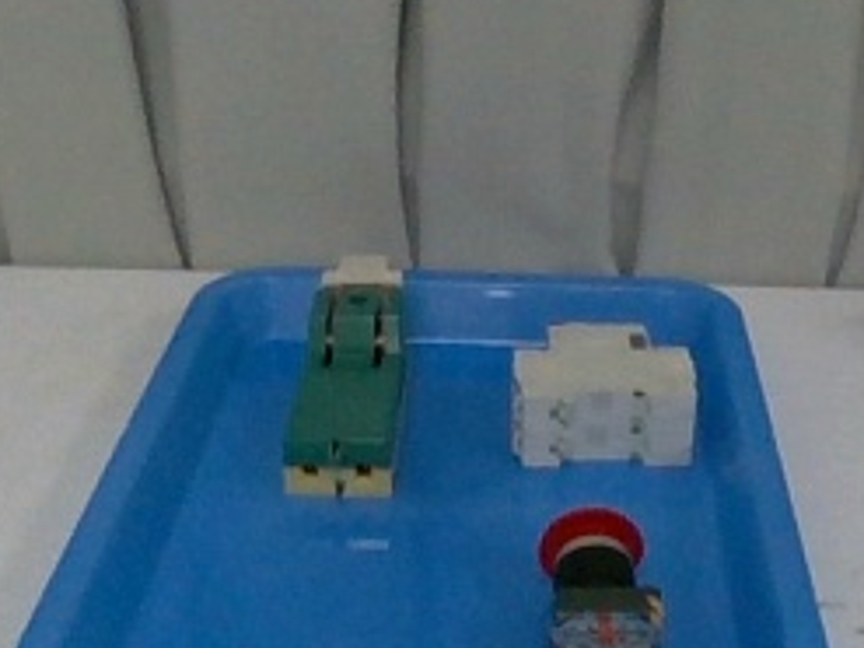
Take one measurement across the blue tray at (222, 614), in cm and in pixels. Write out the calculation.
Real span ≈ 26.1 cm
Edge pixels: (84, 508), (797, 532)
Apparent span = √((797 - 84)² + (532 - 508)²) = 713 px
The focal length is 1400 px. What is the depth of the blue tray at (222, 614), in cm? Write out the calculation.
Distance = focal length · real span / apparent span = 1400 · 26.1 / 713 = 51.2 cm
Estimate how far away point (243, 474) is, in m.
0.589
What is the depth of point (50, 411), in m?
0.633
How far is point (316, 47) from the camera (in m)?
0.681
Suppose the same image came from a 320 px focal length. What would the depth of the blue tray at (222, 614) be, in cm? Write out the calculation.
Distance = focal length · real span / apparent span = 320 · 26.1 / 713 = 11.7 cm
